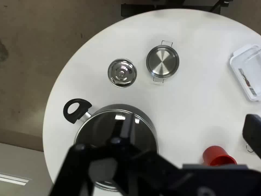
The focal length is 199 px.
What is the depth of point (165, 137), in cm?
69.9
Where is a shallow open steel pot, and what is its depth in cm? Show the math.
Location: (163, 62)
Endpoints: (149, 71), (176, 51)
Size in pixels = sqrt((176 - 149)**2 + (71 - 51)**2) = 34 px
True size ~ 10.4 cm
Depth = focal length * true size / size in pixels = 199 * 10.4 / 34 = 60.9 cm
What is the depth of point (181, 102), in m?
0.67
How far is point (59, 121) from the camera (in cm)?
69.0
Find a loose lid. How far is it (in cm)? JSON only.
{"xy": [122, 73], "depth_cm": 65.2}
